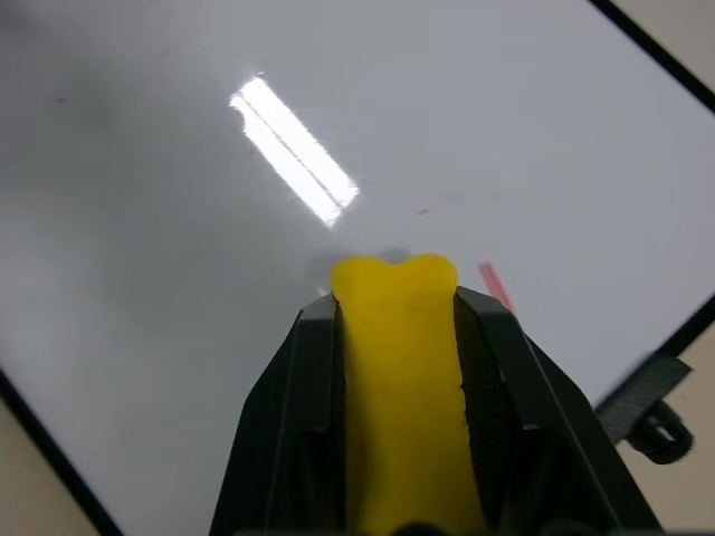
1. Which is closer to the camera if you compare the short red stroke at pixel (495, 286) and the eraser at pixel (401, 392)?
the eraser
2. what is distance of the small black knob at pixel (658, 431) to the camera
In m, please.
0.11 m
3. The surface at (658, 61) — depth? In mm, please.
131 mm
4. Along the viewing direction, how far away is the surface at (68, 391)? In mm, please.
112 mm
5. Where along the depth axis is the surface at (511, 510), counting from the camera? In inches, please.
3 in
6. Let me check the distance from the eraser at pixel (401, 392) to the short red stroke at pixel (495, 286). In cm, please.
5 cm
